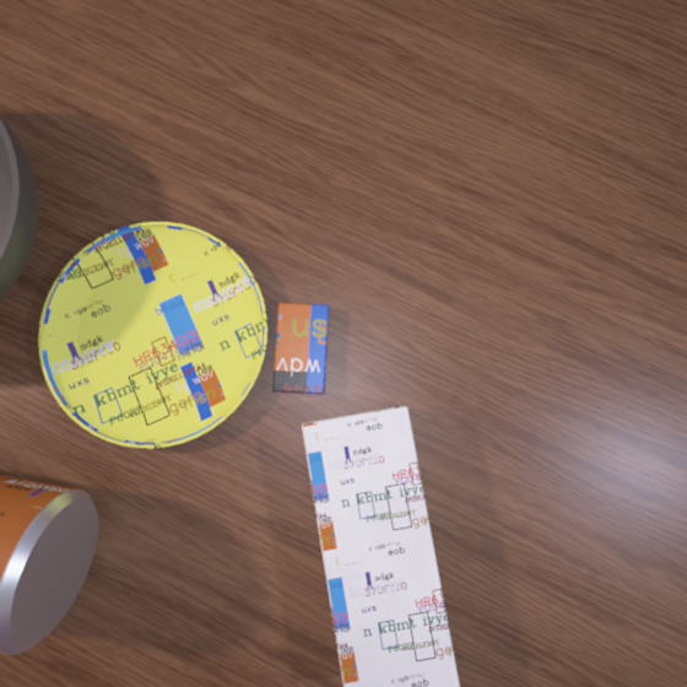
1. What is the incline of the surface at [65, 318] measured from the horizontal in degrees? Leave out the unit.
21
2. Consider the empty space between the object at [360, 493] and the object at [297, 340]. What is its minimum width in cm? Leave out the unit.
1.4
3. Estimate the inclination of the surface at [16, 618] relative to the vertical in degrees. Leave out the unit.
1
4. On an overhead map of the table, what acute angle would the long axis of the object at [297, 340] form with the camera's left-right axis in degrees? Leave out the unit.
87
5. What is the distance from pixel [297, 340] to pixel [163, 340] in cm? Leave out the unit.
8.1
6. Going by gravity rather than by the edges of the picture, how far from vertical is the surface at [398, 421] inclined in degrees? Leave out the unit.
90
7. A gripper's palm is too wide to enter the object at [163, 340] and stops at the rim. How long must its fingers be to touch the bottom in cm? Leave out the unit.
0.9
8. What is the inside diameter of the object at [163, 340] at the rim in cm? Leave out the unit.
12.9
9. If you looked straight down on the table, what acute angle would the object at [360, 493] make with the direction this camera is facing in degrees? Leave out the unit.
8
